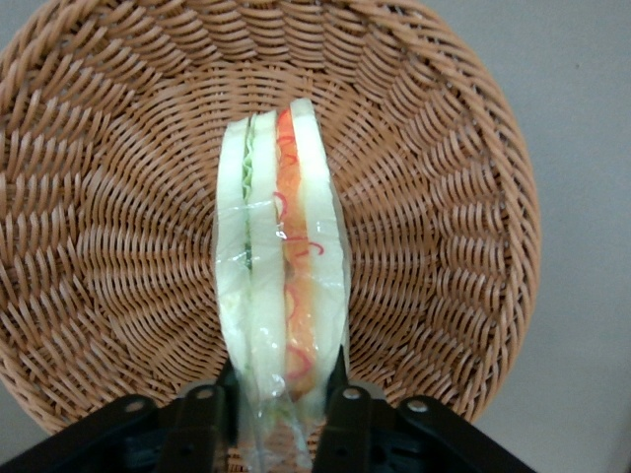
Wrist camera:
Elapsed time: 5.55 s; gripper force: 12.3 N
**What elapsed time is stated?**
The stated elapsed time is 5.55 s.

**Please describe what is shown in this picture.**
A black gripper is positioned at a sandwich in clear plastic wrapping, above a round woven basket on a plain grey surface.

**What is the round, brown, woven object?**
A wicker basket

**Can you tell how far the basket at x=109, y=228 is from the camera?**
229 millimeters

